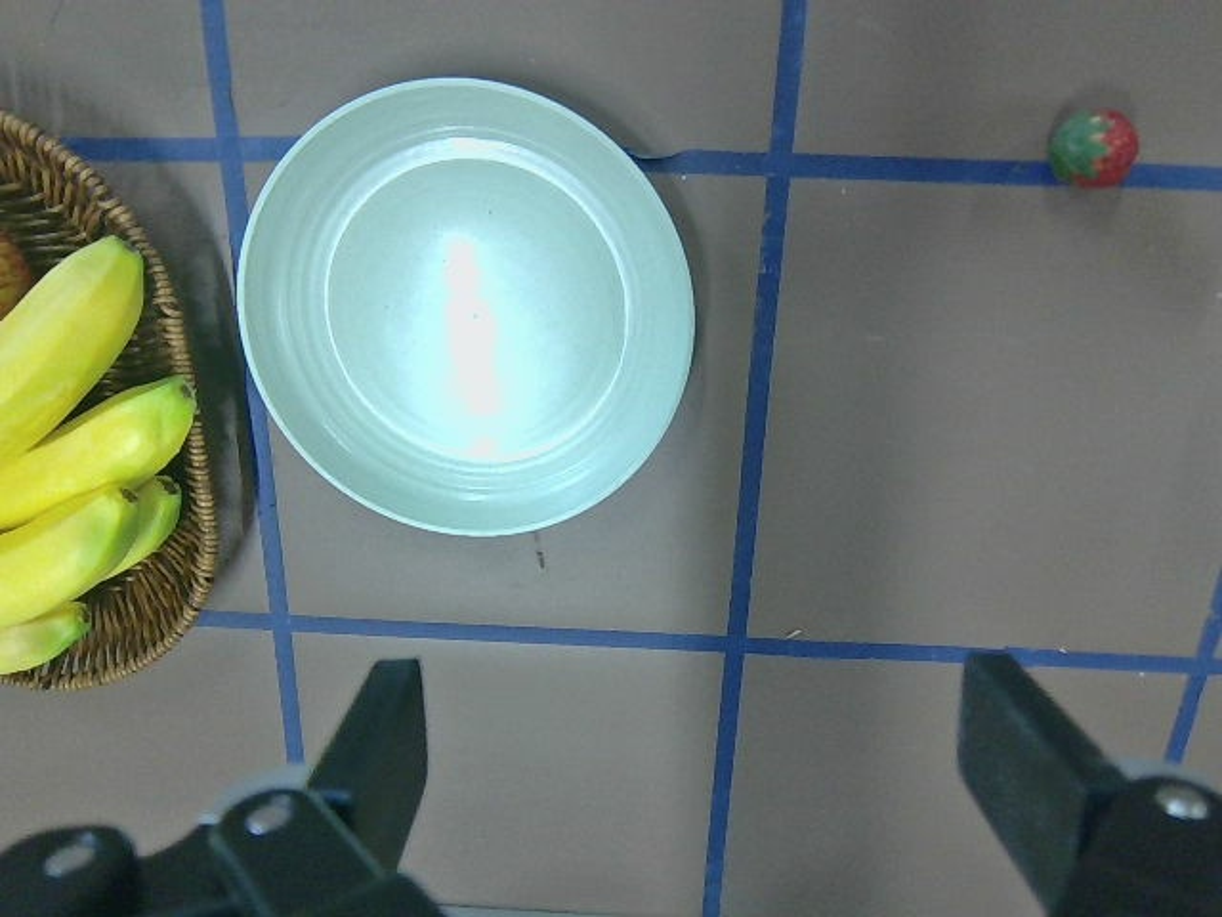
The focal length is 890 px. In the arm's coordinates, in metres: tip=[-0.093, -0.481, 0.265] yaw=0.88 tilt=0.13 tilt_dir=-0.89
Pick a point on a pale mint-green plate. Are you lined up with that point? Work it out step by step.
Pale mint-green plate: pixel (464, 285)
Going straight down, the gripper lands at: (678, 364)
Gap right in the image ≈ -0.094 m
Gap up in the image ≈ 0.032 m
Image right, in the arm's axes = (cos(yaw), sin(yaw)) = (cos(0.88), sin(0.88)) = (0.637, 0.771)
Image up, in the arm's axes = (-sin(yaw), cos(yaw)) = (-0.771, 0.637)
Move = gap right × image right + gap up × image up = -0.094 × (0.637, 0.771) + 0.032 × (-0.771, 0.637) = (-0.085, -0.052) m
Goal = tip + move = (-0.093, -0.481) + (-0.085, -0.052) = (-0.178, -0.533) m
Distance to move = √((-0.085)² + (-0.052)²) = 0.100 m
Lined up (within 0.02 m)? 0.100 ≥ 0.02, so no
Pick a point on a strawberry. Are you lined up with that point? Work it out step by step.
Strawberry: pixel (1093, 148)
Going straight down, the gripper lands at: (678, 364)
Gap right in the image ≈ 0.161 m
Gap up in the image ≈ 0.086 m
Image right, in the arm's axes = (cos(yaw), sin(yaw)) = (cos(0.88), sin(0.88)) = (0.637, 0.771)
Image up, in the arm's axes = (-sin(yaw), cos(yaw)) = (-0.771, 0.637)
Move = gap right × image right + gap up × image up = 0.161 × (0.637, 0.771) + 0.086 × (-0.771, 0.637) = (0.036, 0.179) m
Goal = tip + move = (-0.093, -0.481) + (0.036, 0.179) = (-0.057, -0.302) m
Distance to move = √(0.036² + 0.179²) = 0.183 m
Lined up (within 0.02 m)? 0.183 ≥ 0.02, so no
